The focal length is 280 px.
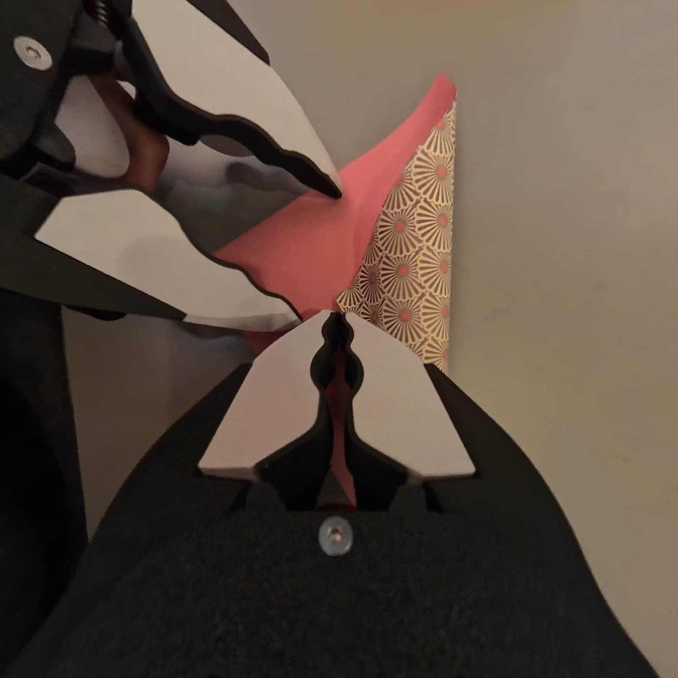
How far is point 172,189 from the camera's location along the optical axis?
154 mm

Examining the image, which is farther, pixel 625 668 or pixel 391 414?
pixel 391 414

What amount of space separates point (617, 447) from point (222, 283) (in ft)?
0.636

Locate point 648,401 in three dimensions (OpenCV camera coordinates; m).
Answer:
(0.150, 0.030, 0.138)

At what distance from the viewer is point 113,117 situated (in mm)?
97

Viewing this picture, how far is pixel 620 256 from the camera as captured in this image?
0.143 m

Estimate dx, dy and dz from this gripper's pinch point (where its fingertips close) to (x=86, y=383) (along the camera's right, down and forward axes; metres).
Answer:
(-0.131, 0.034, 0.006)

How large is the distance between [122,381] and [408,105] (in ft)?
0.689

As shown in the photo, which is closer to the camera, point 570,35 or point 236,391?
point 236,391

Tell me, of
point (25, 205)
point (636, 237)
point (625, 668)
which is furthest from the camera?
point (636, 237)

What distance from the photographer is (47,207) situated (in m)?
0.072

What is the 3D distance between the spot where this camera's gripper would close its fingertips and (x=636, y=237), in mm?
155

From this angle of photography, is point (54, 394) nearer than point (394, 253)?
No

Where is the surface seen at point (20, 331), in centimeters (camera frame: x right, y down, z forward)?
(-16.2, -0.4, 14.5)

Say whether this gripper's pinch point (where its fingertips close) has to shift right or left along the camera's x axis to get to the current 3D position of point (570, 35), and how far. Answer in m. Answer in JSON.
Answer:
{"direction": "right", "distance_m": 0.123}

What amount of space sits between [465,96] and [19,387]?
0.272 meters

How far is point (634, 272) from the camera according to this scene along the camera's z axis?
14.2 centimetres

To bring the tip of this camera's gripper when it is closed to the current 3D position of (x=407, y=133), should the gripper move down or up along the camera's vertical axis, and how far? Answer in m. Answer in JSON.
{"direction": "up", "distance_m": 0.098}

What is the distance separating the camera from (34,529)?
136mm

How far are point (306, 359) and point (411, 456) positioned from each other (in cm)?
4.5

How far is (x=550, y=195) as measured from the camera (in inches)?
5.75

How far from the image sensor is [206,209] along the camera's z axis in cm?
15.3

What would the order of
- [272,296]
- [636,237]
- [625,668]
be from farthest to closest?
[636,237] > [272,296] > [625,668]

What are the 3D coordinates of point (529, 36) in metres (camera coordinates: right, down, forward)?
(0.101, -0.161, 0.151)

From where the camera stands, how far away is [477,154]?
14.9 cm

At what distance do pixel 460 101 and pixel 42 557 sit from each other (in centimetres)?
31.0

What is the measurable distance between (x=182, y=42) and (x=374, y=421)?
123 millimetres
